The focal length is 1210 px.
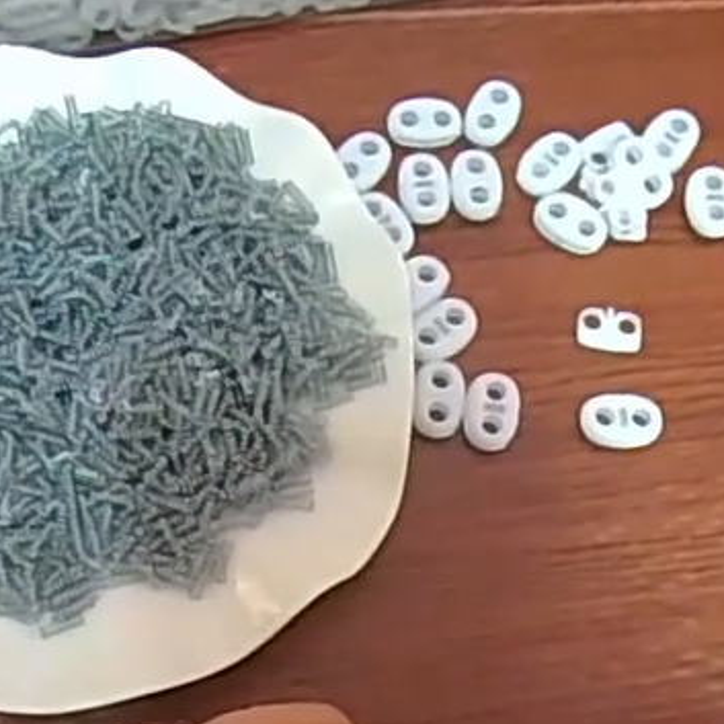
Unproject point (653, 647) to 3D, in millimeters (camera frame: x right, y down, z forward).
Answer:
(79, 77, 327)

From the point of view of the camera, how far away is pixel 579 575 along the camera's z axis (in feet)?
1.088

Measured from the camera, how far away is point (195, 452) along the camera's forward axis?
31.7 cm

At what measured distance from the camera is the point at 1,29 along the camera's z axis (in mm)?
368

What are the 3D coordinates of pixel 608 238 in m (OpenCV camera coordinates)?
(0.073, -0.036, 0.370)

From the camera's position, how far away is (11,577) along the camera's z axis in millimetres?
302

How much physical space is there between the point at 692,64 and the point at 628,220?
66 millimetres

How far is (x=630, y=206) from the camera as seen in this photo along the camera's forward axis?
0.370 meters

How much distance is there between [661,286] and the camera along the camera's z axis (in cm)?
36.7

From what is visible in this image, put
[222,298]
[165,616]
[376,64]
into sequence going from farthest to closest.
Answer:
[376,64], [222,298], [165,616]

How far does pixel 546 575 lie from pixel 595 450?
0.130 feet

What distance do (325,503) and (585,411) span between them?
83 mm

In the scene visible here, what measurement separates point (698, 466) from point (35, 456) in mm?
184

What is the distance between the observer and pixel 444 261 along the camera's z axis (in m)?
0.362

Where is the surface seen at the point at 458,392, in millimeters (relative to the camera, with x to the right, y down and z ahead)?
(27, 9, 344)

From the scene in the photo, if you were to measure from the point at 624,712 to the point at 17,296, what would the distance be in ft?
0.645

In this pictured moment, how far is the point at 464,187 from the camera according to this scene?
1.217 feet

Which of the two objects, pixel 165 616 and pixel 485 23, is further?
pixel 485 23

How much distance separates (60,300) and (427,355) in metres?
0.104

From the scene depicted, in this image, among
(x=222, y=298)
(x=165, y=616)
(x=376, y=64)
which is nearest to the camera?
(x=165, y=616)

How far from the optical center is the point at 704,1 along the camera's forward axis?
41.3 cm

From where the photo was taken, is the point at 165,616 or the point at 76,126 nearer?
the point at 165,616
